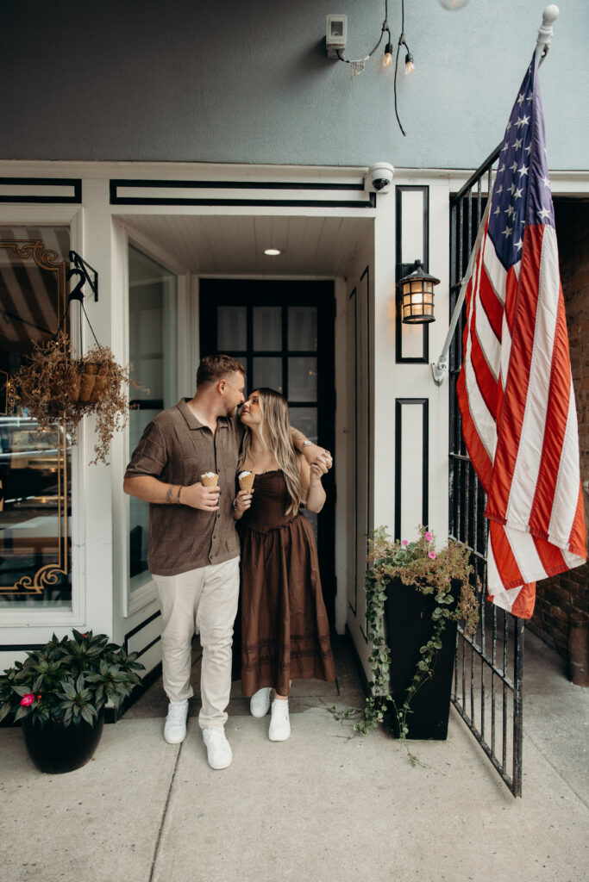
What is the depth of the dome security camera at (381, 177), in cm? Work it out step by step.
Opposite edges: (380, 161), (380, 193)
Physical size ≈ 18.4 cm
Size in the image = 193 − 161 = 32 px
Focal length ≈ 500 px
Depth = focal length × physical size / size in the image = 500 × 18.4 / 32 = 287.5 cm
